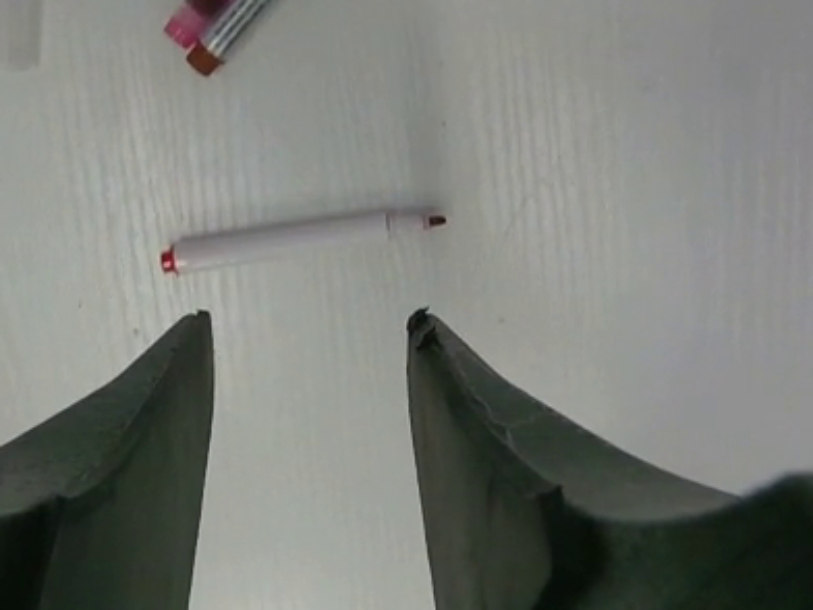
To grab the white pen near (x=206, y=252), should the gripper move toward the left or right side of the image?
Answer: left
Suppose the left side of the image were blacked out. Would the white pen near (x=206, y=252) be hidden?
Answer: yes
